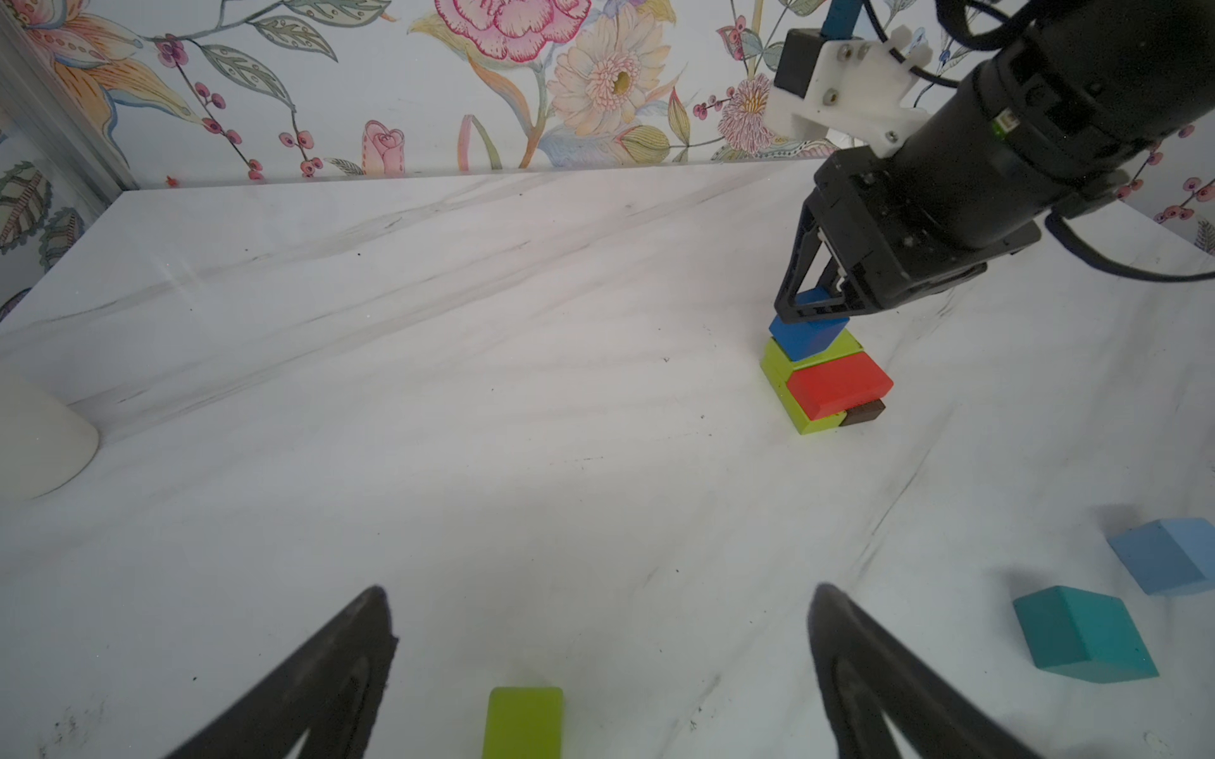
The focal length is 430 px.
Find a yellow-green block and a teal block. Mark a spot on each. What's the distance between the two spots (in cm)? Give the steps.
Yellow-green block: pixel (524, 723), depth: about 16.8 cm
Teal block: pixel (1081, 634), depth: about 19.7 cm
Offset across the image: about 25.2 cm
Depth offset = 19.7 - 16.8 = 2.9 cm
Distance = sqrt(offset across the image^2 + depth offset^2) = sqrt(25.2^2 + 2.9^2) = 25.4 cm
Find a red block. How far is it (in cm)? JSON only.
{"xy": [839, 388], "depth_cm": 27.9}
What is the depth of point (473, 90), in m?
0.469
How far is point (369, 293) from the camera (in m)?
0.357
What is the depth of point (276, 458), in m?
0.264
